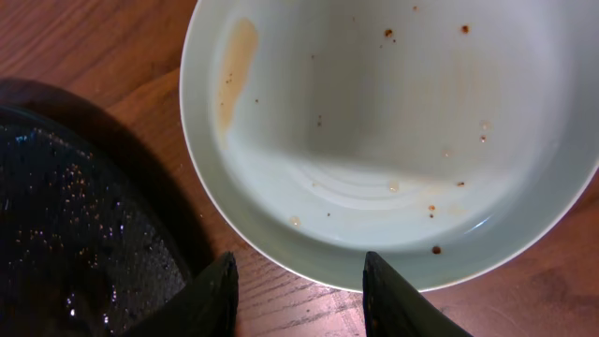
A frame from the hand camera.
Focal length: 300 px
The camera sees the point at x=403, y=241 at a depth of 156mm.
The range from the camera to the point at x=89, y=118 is 201mm.
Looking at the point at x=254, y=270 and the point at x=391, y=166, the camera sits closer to the point at x=391, y=166.
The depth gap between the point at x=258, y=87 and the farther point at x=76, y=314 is 57mm.
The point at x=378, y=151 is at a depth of 155mm.
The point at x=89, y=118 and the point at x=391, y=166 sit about 195mm from each other.
